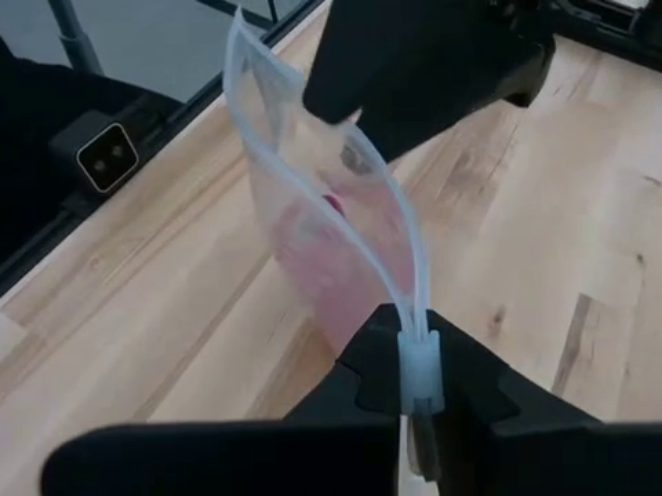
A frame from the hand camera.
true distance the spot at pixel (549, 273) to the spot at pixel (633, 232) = 9.5 cm.
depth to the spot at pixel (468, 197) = 37.4 cm.
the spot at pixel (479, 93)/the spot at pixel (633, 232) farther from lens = The spot at pixel (633, 232).
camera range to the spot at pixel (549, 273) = 33.8 cm.
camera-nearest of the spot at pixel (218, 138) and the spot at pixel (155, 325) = The spot at pixel (155, 325).
